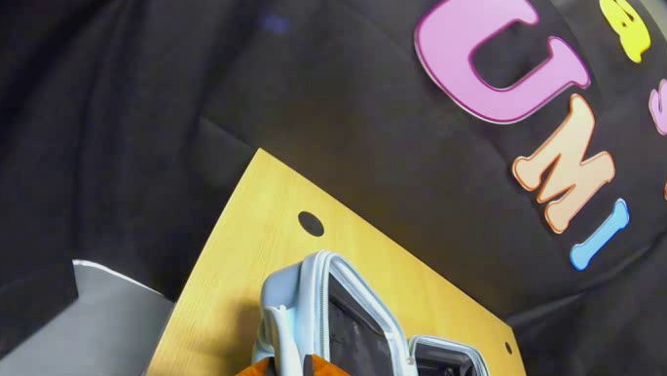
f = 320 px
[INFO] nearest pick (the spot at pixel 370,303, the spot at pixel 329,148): the spot at pixel 370,303
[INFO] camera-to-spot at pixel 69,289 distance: 56.7 cm
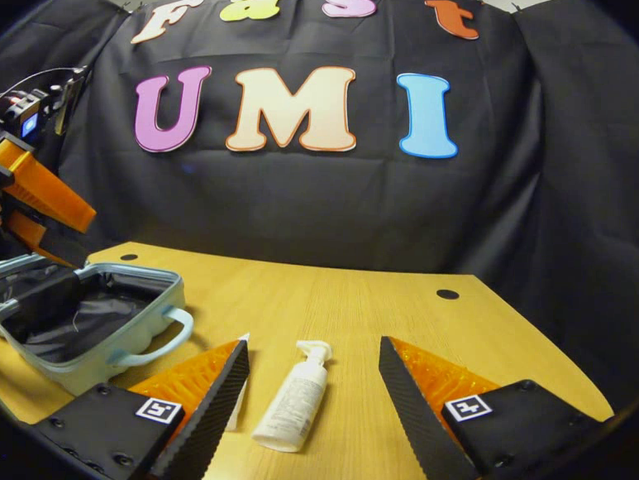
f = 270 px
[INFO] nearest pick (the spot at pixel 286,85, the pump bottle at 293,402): the pump bottle at 293,402
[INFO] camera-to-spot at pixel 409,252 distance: 70.2 cm
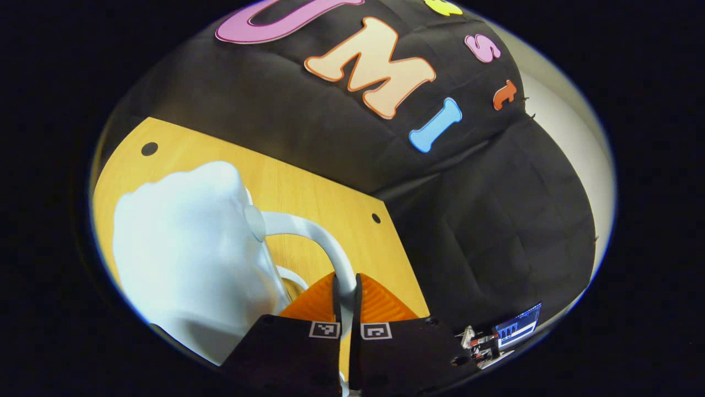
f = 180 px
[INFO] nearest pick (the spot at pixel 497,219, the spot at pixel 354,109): the spot at pixel 354,109
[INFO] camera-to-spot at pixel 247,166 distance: 43.4 cm
